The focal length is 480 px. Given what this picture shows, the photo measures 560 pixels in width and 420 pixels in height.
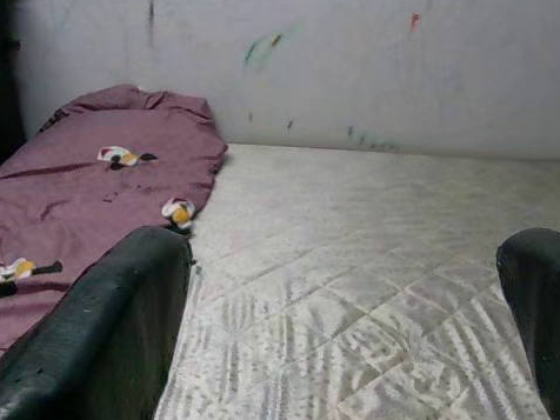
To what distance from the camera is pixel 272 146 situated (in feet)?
4.690

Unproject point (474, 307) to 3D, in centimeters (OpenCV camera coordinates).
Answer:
(32.1, 16.1, 77.2)

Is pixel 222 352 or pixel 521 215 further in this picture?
pixel 521 215

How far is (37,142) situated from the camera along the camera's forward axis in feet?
3.935

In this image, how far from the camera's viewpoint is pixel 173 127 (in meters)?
1.280

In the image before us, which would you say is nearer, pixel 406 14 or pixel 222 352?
pixel 222 352

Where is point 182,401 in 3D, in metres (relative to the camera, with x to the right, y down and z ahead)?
(-0.117, 0.232, 0.586)

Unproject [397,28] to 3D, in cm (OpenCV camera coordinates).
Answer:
(32.4, -50.2, 131.6)

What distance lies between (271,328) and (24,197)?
61.4 centimetres

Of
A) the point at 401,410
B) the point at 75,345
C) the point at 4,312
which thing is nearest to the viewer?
the point at 75,345

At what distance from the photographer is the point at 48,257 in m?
0.815

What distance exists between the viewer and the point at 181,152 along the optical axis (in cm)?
121.4

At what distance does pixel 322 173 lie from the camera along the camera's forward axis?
1267 millimetres

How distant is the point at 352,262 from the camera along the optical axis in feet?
2.884

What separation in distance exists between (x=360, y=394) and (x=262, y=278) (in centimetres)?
28.5

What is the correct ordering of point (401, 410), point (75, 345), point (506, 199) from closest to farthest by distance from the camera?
point (75, 345) → point (401, 410) → point (506, 199)

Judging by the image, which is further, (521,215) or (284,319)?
(521,215)

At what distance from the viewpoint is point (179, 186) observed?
3.499ft

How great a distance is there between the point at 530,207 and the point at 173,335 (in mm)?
1221

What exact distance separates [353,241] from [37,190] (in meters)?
0.665

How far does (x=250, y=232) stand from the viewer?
3.164 ft

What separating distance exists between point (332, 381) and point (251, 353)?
0.389 feet

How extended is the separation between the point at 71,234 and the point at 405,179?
80.6 centimetres
